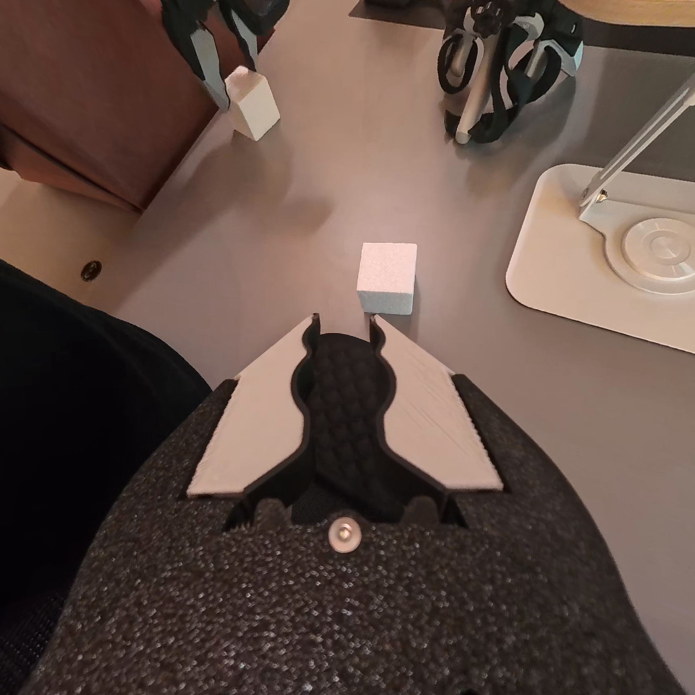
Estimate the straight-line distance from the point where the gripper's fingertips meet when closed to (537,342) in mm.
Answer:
205

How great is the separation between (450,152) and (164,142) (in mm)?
392

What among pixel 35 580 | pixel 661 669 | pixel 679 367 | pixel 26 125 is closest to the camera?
pixel 661 669

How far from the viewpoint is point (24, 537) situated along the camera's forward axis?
0.486 ft

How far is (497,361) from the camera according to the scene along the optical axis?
26.5 centimetres

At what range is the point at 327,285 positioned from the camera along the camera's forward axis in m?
0.318

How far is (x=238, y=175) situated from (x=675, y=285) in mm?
478

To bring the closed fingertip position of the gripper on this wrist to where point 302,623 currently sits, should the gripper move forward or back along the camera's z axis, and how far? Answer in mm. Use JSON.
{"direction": "back", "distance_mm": 111}

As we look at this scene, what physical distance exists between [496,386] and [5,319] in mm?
344

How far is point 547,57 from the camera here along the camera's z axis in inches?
11.36

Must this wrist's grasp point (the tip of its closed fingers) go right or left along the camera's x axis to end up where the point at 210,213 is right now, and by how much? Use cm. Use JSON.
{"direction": "left", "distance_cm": 17.6}

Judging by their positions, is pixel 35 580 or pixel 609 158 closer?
pixel 35 580

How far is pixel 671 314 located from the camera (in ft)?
0.811

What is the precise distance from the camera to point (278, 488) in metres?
0.067

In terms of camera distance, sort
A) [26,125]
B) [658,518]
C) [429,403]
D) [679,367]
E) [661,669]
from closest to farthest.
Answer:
[661,669] < [429,403] < [658,518] < [679,367] < [26,125]

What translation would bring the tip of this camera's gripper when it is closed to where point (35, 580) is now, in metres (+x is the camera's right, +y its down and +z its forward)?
(-0.155, 0.130, -0.007)

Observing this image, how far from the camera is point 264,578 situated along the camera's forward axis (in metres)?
0.046

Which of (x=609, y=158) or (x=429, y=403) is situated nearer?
(x=429, y=403)

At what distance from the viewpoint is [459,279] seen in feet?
0.961

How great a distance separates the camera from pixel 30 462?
0.158 m

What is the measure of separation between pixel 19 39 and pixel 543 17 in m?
0.477

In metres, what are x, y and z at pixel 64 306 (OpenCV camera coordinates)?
(-0.197, -0.028, 0.203)

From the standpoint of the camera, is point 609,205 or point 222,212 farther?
point 222,212

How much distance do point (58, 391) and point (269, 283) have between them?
20.2cm

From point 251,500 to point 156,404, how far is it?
0.228 metres

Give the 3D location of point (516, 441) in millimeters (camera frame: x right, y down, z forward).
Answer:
(43, 24, 74)

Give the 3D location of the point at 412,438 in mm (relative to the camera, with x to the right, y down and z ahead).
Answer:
(17, 23, 74)
